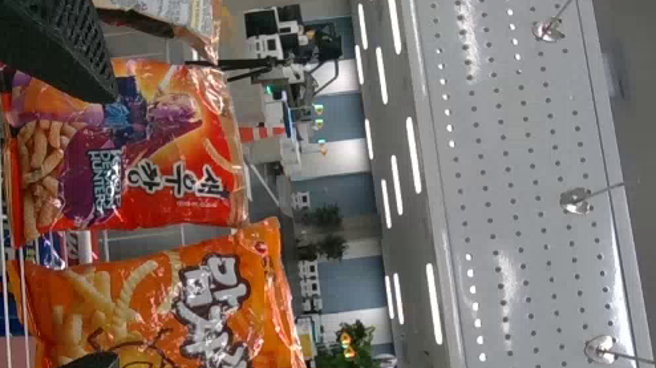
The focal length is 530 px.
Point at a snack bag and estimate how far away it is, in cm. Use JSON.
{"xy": [194, 318], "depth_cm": 44.5}
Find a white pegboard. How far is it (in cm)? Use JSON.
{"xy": [510, 112], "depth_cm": 51.5}
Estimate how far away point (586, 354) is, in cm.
49.0
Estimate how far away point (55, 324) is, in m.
0.405
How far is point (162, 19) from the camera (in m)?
0.477
